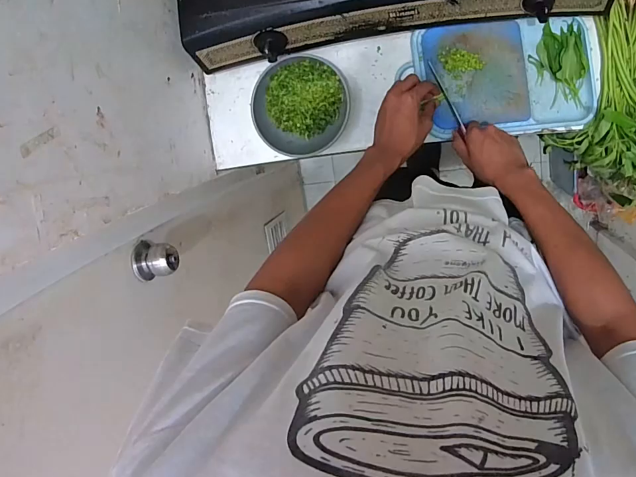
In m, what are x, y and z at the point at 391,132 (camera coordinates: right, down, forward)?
(0.098, -0.145, 0.539)

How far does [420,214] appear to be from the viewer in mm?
451

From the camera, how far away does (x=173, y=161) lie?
0.625 m

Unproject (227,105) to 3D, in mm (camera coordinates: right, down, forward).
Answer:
(-174, -237, 714)

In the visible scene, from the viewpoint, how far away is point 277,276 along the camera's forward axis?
425mm

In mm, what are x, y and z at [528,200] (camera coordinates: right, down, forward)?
(263, -46, 463)

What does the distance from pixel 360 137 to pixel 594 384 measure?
55.1 centimetres

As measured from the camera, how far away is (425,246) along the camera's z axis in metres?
0.406

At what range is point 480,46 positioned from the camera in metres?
0.560

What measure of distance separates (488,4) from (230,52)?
1.362 feet

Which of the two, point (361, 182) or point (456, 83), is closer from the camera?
point (361, 182)

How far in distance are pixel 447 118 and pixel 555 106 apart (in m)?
0.192

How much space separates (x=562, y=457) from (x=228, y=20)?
2.140 feet

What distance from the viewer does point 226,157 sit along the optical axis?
745 millimetres

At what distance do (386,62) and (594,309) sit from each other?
1.637ft

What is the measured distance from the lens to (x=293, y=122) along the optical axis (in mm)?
661

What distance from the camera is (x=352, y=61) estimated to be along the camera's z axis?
2.111 ft

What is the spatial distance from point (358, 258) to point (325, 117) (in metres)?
0.323

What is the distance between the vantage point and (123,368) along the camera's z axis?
0.590 metres
